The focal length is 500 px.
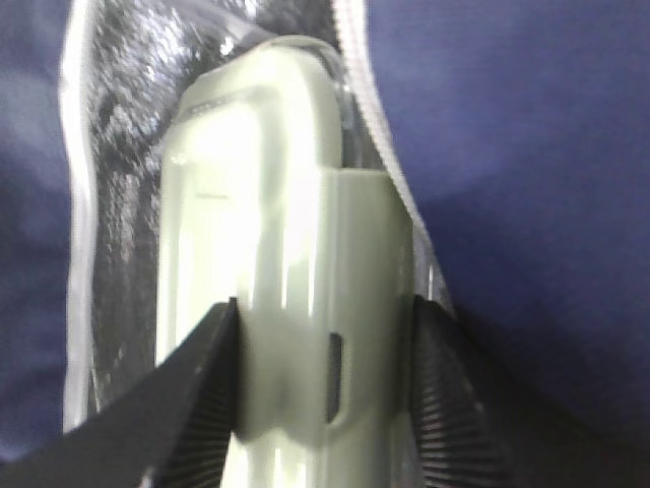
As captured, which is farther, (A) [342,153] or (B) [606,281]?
(A) [342,153]

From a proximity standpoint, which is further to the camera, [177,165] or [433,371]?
[177,165]

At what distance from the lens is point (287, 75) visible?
109mm

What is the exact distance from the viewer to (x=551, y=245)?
0.081 m

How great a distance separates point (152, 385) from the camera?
80 mm

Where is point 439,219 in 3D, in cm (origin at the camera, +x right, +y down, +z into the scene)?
(2.1, -0.1, 9.3)

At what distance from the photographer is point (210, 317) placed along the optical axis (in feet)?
0.341

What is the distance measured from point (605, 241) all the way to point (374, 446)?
58 mm

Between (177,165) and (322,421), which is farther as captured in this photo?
(177,165)

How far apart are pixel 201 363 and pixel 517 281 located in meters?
0.057

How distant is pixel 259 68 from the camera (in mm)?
118

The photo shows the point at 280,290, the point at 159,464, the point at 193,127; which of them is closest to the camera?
the point at 159,464

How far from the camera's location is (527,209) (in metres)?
0.082

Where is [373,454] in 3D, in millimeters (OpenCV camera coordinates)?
(9, 45, 99)

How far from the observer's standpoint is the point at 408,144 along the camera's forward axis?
0.091m

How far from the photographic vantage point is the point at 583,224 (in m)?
0.077

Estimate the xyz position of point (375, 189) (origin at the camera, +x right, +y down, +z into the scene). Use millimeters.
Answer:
(10, -7, 101)

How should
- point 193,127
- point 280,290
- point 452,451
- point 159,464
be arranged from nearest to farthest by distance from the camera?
1. point 159,464
2. point 452,451
3. point 280,290
4. point 193,127

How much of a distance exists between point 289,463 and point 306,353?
0.075 ft

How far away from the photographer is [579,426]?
6.9 centimetres

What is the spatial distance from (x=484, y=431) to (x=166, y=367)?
0.171ft

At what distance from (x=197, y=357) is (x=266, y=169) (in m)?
0.041

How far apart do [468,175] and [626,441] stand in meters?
0.050
